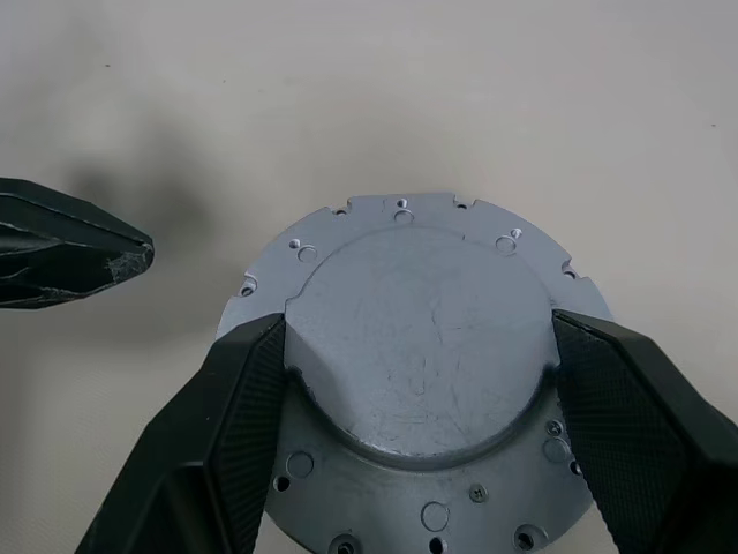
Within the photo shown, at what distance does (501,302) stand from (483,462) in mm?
32

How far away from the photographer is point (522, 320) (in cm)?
9.4

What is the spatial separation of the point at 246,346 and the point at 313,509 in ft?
0.10

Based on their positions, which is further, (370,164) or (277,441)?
(370,164)

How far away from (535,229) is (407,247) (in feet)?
0.11

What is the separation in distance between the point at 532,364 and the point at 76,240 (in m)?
0.10

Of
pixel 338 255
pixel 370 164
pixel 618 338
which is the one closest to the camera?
pixel 618 338

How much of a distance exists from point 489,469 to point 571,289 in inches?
1.78

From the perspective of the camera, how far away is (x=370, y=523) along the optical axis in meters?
0.08

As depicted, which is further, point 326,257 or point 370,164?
point 370,164

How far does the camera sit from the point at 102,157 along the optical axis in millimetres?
181

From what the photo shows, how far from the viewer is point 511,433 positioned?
85mm

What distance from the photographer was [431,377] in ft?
0.29

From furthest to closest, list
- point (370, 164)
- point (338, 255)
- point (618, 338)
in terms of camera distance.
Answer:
1. point (370, 164)
2. point (338, 255)
3. point (618, 338)

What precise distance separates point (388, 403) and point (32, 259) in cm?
8.6

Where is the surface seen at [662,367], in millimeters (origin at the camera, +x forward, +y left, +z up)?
(68, -45, -14)

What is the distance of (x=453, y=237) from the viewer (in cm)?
10.5

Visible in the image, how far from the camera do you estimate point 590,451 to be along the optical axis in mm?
77

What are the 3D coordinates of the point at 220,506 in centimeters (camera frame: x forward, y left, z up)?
(5.9, 1.8, -3.0)

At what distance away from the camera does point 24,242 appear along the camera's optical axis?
0.10 m

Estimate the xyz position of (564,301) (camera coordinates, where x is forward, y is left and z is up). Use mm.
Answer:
(100, -45, -5)

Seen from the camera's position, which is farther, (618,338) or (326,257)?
(326,257)

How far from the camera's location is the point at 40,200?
10.3 cm
